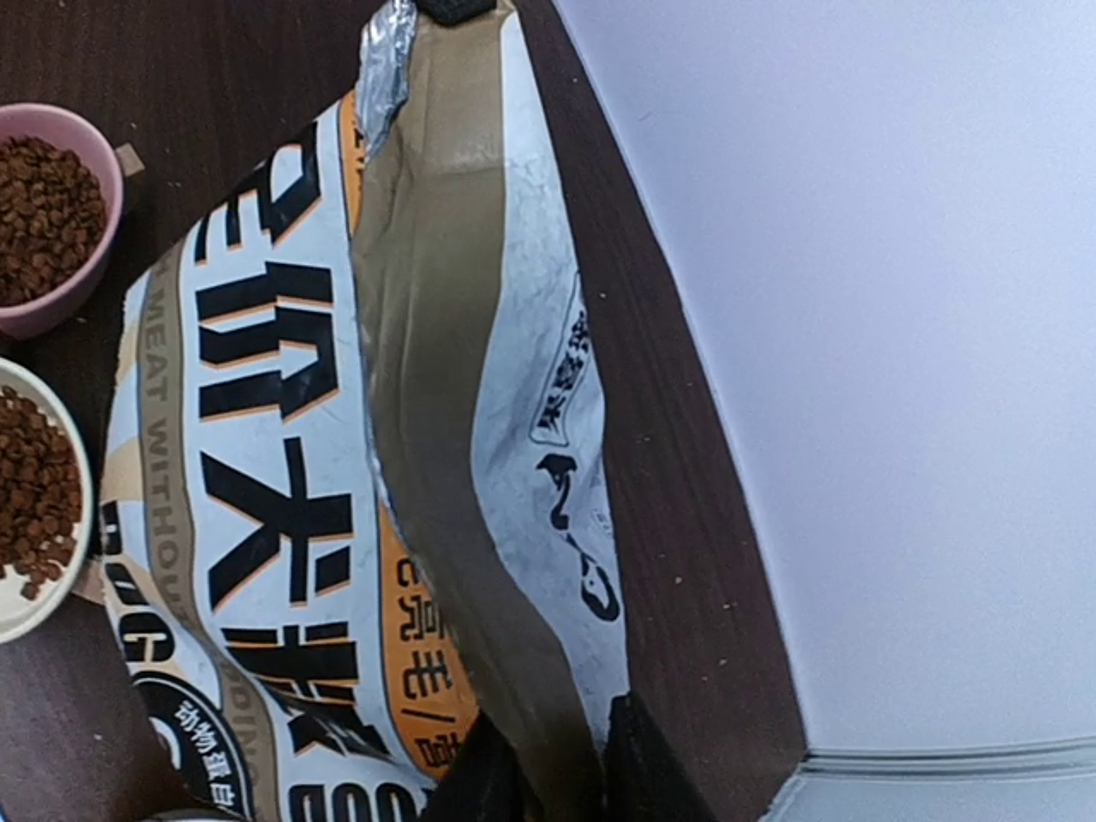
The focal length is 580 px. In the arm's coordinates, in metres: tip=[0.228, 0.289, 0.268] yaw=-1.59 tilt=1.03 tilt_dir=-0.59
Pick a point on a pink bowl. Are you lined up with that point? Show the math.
Pink bowl: pixel (65, 303)
Spot straight below the gripper: (566, 718)
Gap right in the picture: about -0.136 m
Gap up in the picture: about 0.144 m
Picture right, in the arm's axes = (cos(yaw), sin(yaw)) = (cos(-1.59), sin(-1.59)) = (-0.019, -1.000)
Picture up, in the arm's axes = (-sin(yaw), cos(yaw)) = (1.000, -0.019)
Move = gap right * picture right + gap up * picture up = -0.136 * (-0.019, -1.000) + 0.144 * (1.000, -0.019) = (0.147, 0.133) m
New position = tip + move = (0.228, 0.289) + (0.147, 0.133) = (0.375, 0.422) m
Length of the move = sqrt(0.147^2 + 0.133^2) = 0.198 m
Lined up (within 0.02 m)? 0.198 >= 0.02, so no
